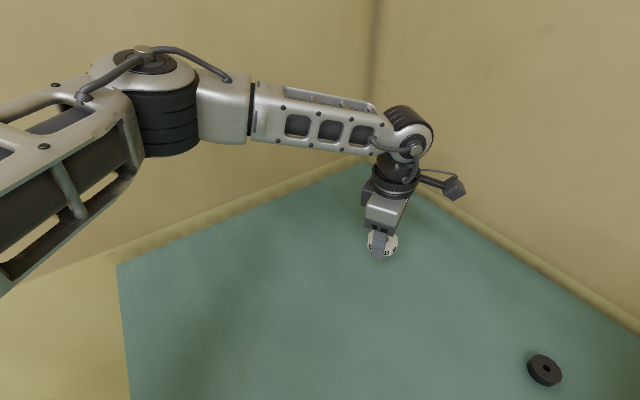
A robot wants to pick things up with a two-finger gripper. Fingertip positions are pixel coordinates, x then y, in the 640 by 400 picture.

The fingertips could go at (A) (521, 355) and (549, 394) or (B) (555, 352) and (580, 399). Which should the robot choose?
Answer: A

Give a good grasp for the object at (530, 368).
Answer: [[521, 352], [562, 394]]

